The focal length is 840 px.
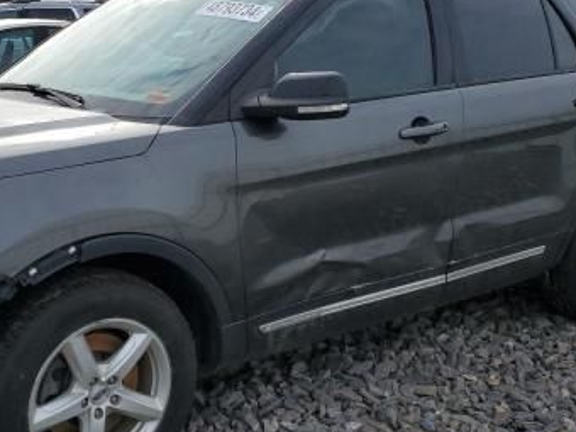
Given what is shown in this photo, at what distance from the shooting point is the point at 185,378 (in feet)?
9.65

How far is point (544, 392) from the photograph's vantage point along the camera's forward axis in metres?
3.91

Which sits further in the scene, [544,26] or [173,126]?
[544,26]

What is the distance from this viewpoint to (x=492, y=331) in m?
4.54

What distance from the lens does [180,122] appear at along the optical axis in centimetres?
293

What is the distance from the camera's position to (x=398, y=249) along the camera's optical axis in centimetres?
360

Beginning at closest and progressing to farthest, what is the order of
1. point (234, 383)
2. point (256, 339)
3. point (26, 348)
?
point (26, 348) < point (256, 339) < point (234, 383)

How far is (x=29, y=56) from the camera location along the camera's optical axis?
3.98 meters

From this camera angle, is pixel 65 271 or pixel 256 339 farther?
pixel 256 339

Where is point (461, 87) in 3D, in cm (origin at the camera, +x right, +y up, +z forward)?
(76, 57, 382)

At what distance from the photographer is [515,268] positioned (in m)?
4.20

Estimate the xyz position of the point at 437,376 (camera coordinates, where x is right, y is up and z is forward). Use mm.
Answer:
(686, -746, 3969)

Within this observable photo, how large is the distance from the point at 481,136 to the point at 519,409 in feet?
3.94

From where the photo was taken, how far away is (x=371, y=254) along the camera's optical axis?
3.50 metres

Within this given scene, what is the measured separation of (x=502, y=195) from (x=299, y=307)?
1270mm

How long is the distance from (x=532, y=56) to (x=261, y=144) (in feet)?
5.83

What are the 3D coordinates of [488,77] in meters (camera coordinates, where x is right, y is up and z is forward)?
(0.90, 0.63, 3.96)

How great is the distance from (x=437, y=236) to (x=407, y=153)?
432 mm

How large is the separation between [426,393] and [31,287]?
1.95 meters

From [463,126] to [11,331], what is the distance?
2183mm

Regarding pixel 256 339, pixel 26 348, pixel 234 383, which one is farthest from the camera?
pixel 234 383

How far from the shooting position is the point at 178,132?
289 cm

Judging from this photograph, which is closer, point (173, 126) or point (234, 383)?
point (173, 126)
